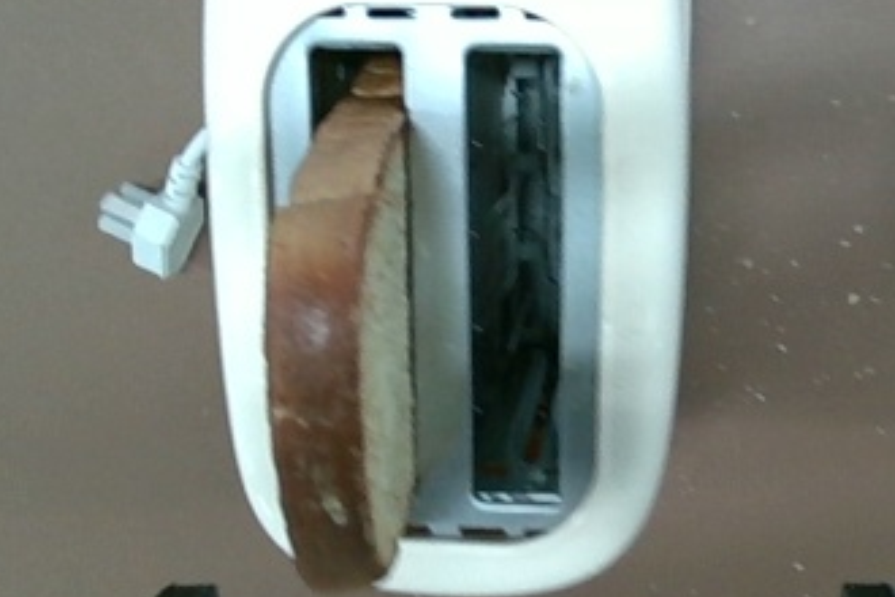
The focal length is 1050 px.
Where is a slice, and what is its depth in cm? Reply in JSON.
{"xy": [340, 237], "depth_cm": 21.7}
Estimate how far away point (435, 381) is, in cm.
29.4
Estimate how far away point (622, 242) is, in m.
0.276
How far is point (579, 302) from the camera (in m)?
0.284
